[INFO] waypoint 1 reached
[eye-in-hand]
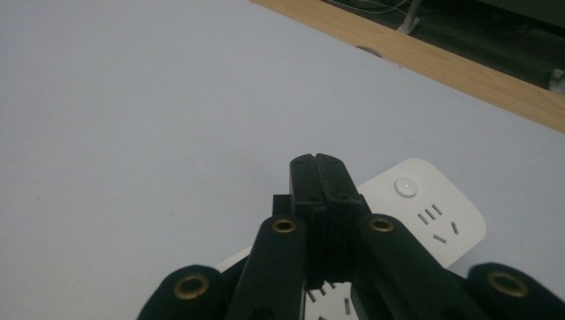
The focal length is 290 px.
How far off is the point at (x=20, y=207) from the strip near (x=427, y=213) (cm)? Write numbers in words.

Twenty-seven centimetres

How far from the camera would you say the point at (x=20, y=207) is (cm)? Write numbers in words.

Twenty centimetres

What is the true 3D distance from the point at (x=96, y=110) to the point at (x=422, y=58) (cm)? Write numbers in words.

Thirty-six centimetres

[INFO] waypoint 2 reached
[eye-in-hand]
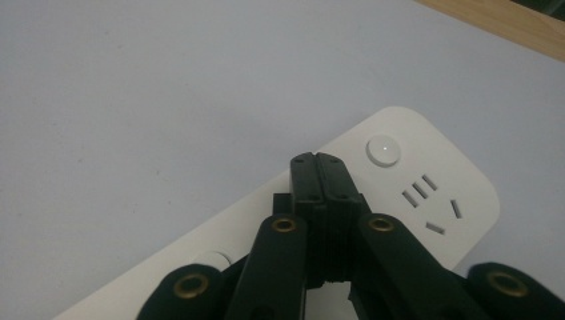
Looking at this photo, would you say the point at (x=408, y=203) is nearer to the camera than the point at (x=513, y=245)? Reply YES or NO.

YES

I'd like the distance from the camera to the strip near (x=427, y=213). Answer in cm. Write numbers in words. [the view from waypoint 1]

Eighteen centimetres

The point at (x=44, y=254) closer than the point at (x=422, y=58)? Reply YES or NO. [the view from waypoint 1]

YES

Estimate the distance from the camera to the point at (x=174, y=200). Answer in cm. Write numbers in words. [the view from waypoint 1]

Twenty centimetres

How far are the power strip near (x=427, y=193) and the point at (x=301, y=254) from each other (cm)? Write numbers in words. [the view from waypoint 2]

Eight centimetres

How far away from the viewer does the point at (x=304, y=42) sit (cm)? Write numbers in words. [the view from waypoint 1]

Thirty-one centimetres

